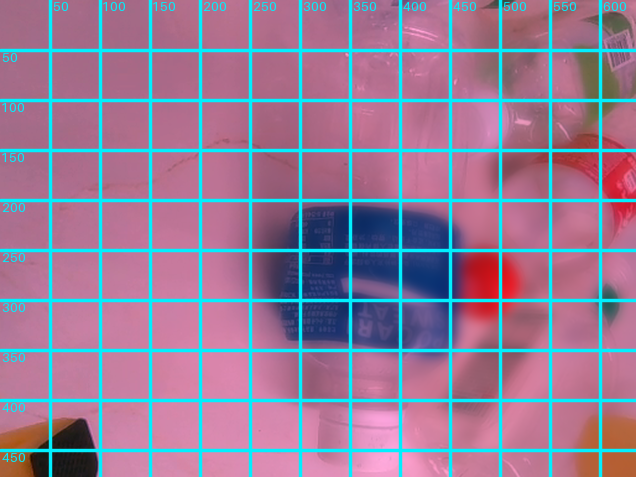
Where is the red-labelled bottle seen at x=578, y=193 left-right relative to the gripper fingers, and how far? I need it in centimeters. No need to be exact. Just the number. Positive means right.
12
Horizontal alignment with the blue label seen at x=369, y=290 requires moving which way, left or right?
right
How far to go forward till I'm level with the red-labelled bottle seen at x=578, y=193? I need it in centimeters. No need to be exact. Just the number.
15
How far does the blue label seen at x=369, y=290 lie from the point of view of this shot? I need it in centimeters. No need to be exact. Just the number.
16
